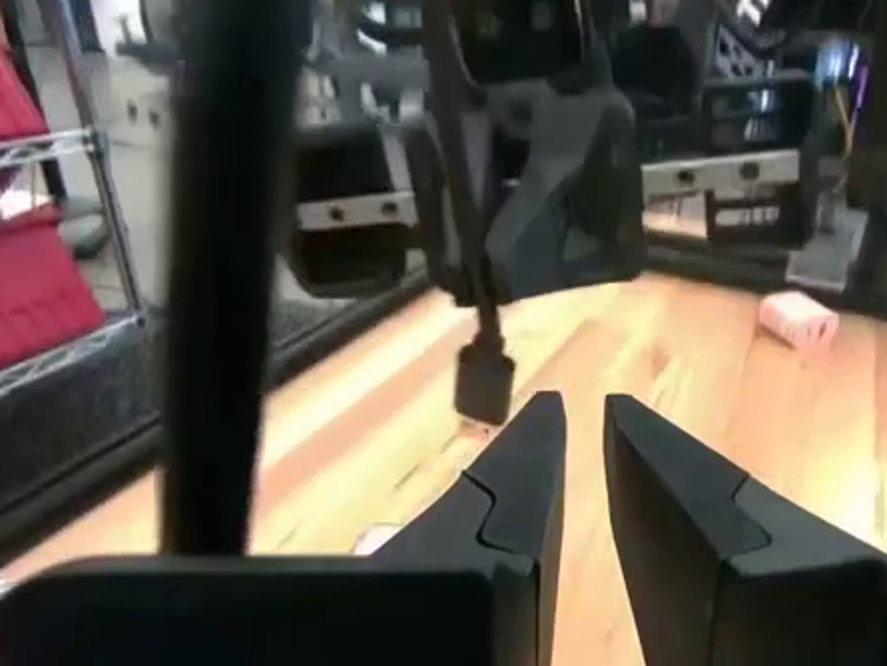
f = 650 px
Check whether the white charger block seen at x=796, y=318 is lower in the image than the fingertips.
No.
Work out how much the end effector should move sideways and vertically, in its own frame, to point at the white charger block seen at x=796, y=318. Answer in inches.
Right 7.7 in, down 4.6 in.
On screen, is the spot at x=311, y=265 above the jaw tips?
Yes.
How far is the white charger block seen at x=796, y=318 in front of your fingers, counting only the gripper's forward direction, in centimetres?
36.6 cm.
